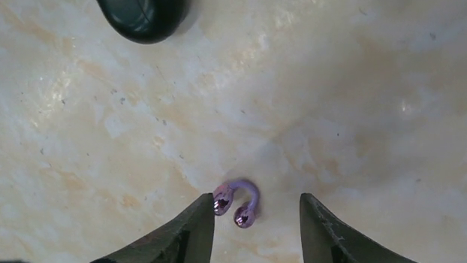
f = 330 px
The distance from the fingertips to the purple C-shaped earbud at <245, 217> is 47 mm.
